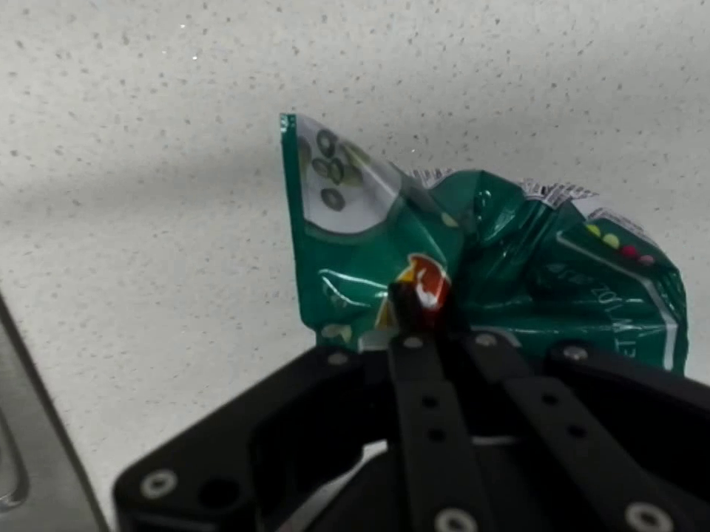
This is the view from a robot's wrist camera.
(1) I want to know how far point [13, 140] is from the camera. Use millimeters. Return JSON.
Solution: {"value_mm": 260}
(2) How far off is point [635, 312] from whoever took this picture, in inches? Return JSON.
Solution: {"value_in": 5.9}
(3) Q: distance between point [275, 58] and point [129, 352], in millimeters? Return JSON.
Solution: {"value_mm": 202}
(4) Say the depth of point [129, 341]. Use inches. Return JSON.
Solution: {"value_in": 13.0}
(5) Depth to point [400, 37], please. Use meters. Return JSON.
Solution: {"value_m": 0.273}
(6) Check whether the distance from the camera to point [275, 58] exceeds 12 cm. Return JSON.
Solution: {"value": true}
